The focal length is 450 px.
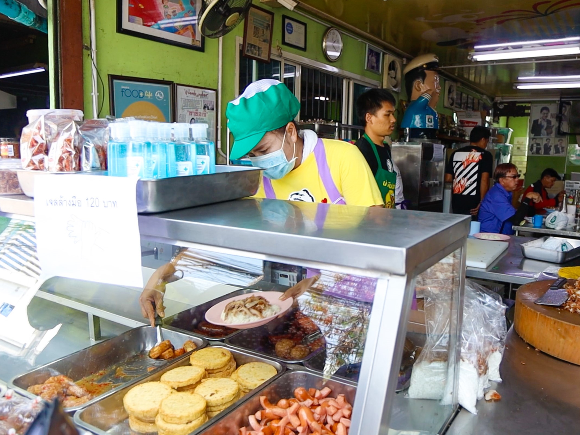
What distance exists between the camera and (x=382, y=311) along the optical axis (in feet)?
2.47

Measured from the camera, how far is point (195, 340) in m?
1.57

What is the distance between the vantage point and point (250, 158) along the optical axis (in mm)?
2117

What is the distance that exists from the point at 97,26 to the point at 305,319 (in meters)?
2.72

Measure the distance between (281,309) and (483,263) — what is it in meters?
1.49

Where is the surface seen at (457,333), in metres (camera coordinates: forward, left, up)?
(1.17, -0.45, -0.31)

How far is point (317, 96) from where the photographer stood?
5.47 m

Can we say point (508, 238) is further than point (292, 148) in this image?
Yes

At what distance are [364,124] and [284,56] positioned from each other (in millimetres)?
1491

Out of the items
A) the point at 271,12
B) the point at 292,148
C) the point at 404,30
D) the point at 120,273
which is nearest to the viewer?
the point at 120,273

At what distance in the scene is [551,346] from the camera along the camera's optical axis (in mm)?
1496

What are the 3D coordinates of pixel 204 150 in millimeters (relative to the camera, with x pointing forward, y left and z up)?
(1226, 225, 179)

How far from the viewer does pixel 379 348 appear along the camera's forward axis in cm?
75

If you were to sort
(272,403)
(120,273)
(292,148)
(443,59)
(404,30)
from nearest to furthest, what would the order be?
1. (120,273)
2. (272,403)
3. (292,148)
4. (404,30)
5. (443,59)

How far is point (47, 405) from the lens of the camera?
0.67 meters

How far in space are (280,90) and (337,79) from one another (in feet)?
13.5

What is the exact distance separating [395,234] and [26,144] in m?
1.09

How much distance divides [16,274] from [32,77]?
208 cm

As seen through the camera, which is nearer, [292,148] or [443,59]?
[292,148]

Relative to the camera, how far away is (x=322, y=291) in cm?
130

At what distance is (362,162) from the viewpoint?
219cm

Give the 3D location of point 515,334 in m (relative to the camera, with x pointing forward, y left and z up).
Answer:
(1.70, -0.88, -0.46)
